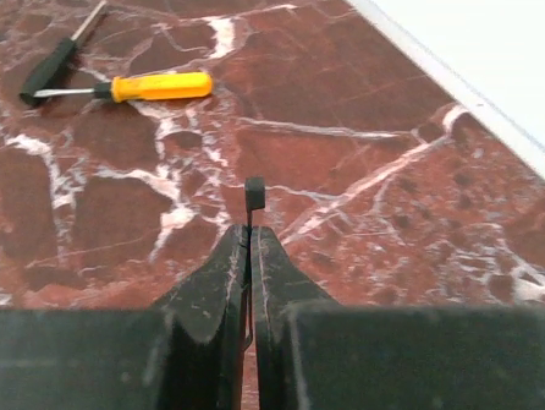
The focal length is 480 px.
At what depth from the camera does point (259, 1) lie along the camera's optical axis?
0.436m

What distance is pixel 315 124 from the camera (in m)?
0.338

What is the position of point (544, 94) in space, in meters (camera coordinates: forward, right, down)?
(0.319, 0.180, -0.073)

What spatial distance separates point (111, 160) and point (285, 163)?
0.118m

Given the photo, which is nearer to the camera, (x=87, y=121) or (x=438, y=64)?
(x=87, y=121)

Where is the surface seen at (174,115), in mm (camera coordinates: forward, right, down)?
(347, -72, -66)

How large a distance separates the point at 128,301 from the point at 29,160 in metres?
0.138

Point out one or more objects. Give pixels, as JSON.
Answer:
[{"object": "zip tie", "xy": [252, 193]}]

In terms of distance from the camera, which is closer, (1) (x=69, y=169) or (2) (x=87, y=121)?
(1) (x=69, y=169)

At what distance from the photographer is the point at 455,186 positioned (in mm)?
303

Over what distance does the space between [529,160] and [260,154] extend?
175 mm

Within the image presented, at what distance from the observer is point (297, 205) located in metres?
0.297

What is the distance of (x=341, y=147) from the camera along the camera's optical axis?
32.5 cm

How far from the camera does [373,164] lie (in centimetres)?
31.5

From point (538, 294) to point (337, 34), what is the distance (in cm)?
25.3

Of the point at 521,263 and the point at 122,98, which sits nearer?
the point at 521,263

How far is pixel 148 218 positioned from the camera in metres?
0.293

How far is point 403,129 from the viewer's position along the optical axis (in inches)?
13.12
